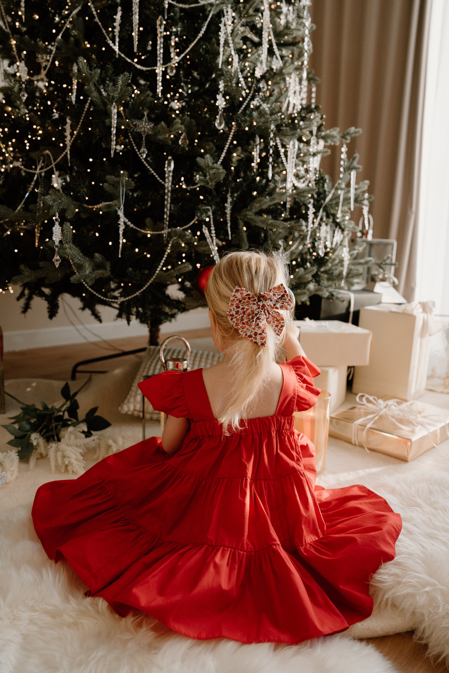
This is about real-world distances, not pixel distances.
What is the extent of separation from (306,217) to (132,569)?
157 centimetres

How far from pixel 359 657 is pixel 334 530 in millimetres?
269

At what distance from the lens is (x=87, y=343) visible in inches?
131

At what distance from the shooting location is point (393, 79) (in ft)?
10.3

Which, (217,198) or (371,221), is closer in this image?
(217,198)

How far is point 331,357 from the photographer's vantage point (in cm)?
192

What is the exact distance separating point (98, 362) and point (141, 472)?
182 cm

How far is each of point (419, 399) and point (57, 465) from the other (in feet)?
5.40

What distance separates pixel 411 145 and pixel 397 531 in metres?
2.77

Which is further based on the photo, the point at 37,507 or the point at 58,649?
the point at 37,507

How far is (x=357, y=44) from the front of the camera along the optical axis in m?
3.35

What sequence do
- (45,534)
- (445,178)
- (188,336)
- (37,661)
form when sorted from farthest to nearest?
(188,336) → (445,178) → (45,534) → (37,661)

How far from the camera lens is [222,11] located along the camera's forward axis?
181 centimetres

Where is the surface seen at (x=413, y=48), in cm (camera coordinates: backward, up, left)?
(-301, 182, -119)

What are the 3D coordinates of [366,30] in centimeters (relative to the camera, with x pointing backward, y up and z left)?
(-323, 208, -96)

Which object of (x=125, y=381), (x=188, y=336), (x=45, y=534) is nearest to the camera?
(x=45, y=534)

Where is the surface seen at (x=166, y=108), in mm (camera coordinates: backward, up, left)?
(-1750, 835, 214)

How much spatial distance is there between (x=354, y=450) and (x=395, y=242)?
1679 millimetres

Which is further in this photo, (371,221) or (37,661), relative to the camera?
(371,221)

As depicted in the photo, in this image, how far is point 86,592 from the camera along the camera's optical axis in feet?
3.16

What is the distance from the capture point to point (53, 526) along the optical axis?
1.09 meters

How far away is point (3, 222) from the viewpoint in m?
1.72

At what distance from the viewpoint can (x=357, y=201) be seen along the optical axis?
218 cm
